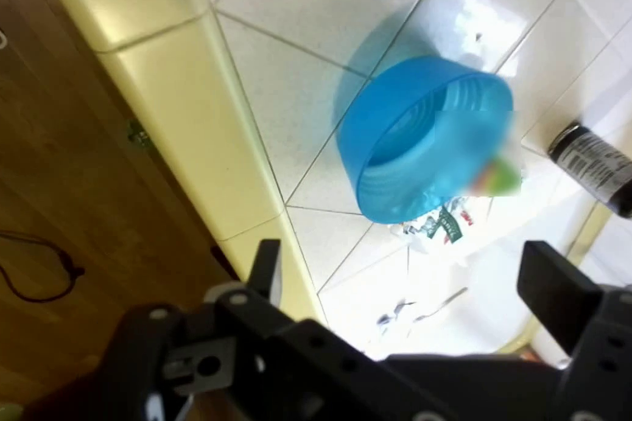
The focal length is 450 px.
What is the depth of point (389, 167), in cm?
33.9
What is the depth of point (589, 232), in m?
0.780
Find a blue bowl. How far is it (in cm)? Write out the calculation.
Location: (422, 132)
Opposite edges: (346, 171), (509, 89)
Apparent size = sqrt((509 - 346)^2 + (171 - 89)^2) = 182 px
Physical size ≈ 12.3 cm
Depth = focal length * physical size / apparent size = 450 * 12.3 / 182 = 30.4 cm
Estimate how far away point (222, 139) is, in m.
0.254
